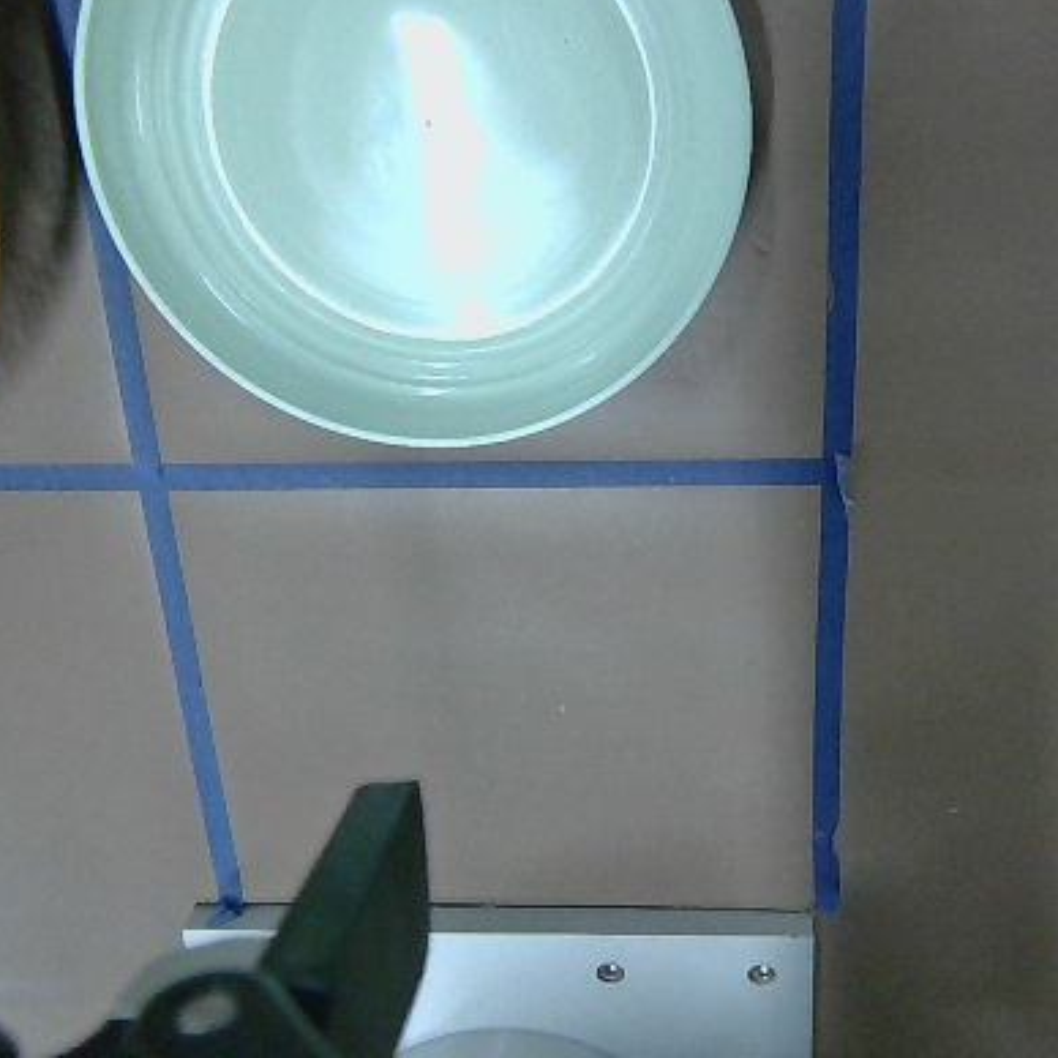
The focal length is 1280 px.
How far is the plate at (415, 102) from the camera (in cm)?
37.0
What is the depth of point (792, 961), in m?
0.49
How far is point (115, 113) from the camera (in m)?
0.37
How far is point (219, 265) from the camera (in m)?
0.40
